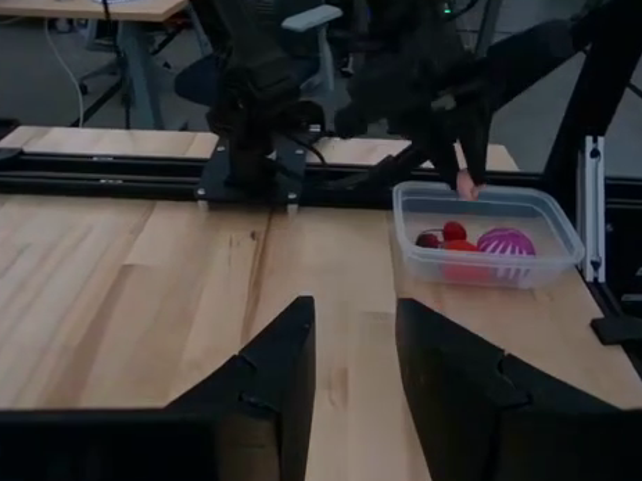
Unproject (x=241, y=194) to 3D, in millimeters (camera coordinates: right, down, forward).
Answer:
(-94, -54, 530)

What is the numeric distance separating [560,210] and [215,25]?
1.313ft

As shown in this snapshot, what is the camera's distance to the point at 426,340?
8.1 centimetres

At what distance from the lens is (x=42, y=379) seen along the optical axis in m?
0.357

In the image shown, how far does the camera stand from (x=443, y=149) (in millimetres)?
374

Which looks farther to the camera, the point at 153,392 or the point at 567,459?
the point at 153,392

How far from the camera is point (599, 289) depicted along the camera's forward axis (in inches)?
17.96

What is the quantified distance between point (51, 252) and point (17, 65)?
3.395 metres

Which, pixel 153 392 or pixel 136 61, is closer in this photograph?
pixel 153 392

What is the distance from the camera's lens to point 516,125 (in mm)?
2522

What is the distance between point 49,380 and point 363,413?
0.833 feet

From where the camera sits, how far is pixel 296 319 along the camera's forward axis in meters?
0.091

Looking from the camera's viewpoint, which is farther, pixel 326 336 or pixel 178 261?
pixel 178 261

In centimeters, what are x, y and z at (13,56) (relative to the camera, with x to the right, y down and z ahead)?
(-224.4, -134.5, 321.3)

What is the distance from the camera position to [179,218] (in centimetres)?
52.9

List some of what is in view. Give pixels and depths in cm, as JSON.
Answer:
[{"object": "purple ribbed ball", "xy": [506, 246], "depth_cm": 43.7}]

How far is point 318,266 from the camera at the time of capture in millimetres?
470

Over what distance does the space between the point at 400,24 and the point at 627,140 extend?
2701mm
